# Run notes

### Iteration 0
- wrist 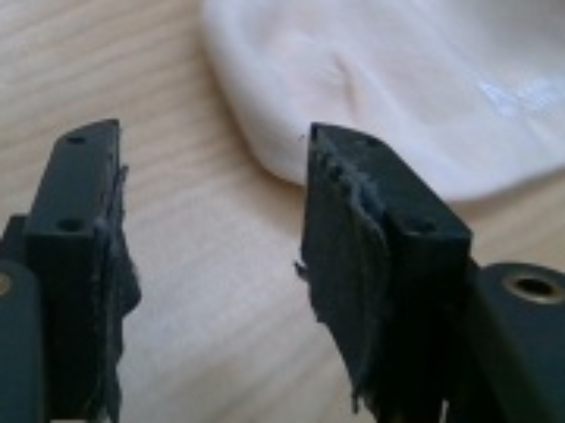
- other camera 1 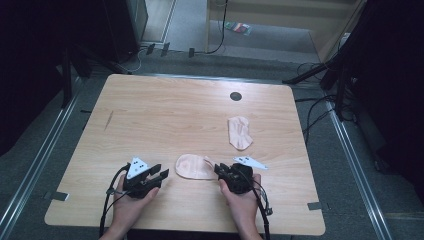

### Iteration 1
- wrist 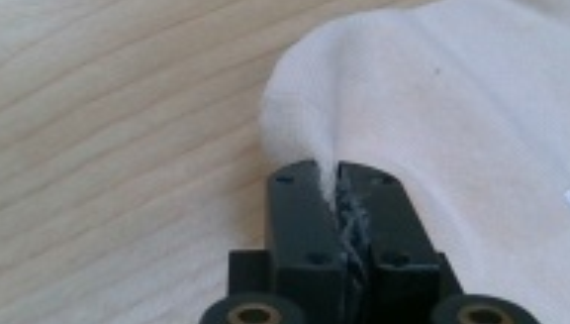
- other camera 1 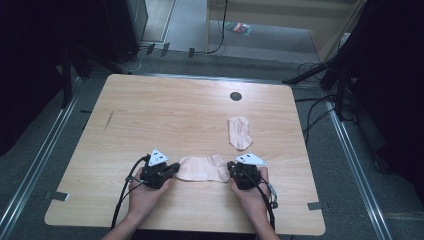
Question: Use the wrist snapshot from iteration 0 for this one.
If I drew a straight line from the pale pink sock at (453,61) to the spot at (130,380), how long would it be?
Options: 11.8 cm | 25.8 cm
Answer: 11.8 cm

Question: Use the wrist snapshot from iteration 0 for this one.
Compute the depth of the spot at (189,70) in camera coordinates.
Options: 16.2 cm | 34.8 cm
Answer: 16.2 cm

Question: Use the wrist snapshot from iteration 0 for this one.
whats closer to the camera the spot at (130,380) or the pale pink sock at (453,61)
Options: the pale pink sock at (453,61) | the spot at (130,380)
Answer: the spot at (130,380)

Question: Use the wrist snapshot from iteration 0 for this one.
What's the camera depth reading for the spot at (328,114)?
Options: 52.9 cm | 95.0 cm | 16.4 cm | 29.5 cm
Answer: 16.4 cm

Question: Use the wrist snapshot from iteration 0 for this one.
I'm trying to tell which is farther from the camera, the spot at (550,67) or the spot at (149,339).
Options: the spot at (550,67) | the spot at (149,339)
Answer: the spot at (550,67)

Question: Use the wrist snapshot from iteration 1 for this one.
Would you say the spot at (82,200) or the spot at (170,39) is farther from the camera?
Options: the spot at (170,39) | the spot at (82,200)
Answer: the spot at (170,39)

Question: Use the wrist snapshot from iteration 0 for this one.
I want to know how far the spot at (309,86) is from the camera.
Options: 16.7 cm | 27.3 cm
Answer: 16.7 cm

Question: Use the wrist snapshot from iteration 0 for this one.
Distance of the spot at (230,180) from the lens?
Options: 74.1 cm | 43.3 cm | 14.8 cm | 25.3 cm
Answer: 14.8 cm

